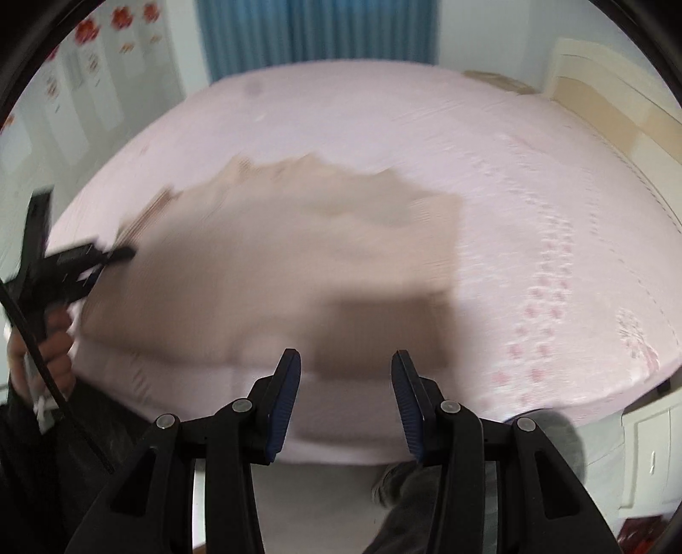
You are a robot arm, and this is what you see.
So how far away from us is the pink bed at (x=512, y=171) in this picture? (in cm)
Answer: 33.2 centimetres
What's the 3D distance the sweater at (x=299, y=256) to the pink bed at (x=512, y=171)? (in cm)
Answer: 36.3 centimetres
Please compare point (x=455, y=80) and the sweater at (x=299, y=256) and say which is nearer to the camera.
Answer: the sweater at (x=299, y=256)
Check whether the distance from the camera to point (x=469, y=134) is below 81 centimetres. True or false?
Answer: true
Tell me whether point (x=272, y=160) is closer to the camera than point (x=358, y=428). True or false?
Answer: false
need distance point (x=281, y=378) to point (x=455, y=80)
(in cm)
Answer: 122.0 centimetres
If you stretched a string from point (x=350, y=440) straight to point (x=469, y=134), how long would it be? (in cm)
Answer: 53.1 centimetres
